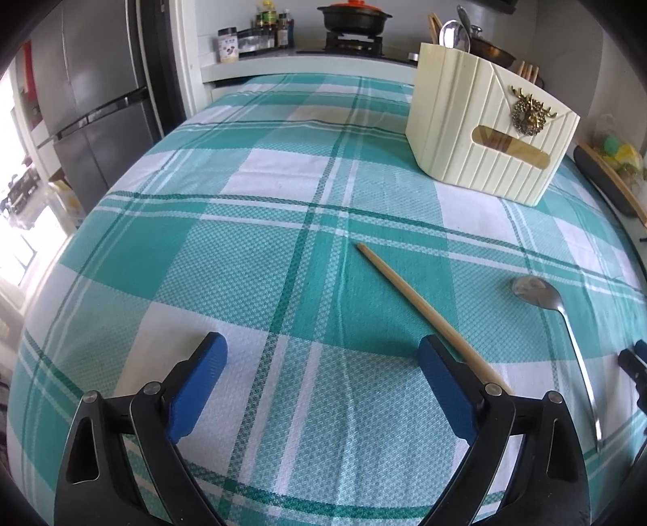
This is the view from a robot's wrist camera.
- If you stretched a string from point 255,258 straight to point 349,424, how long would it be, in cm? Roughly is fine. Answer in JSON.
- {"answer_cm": 10}
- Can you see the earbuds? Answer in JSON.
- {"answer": false}
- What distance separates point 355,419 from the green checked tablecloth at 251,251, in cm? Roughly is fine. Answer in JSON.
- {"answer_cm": 11}
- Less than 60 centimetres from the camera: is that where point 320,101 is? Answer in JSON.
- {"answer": true}
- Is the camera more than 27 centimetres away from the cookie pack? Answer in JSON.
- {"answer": null}
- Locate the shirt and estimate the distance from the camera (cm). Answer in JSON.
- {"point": null, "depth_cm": null}
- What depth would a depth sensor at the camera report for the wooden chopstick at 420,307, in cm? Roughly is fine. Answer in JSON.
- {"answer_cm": 13}
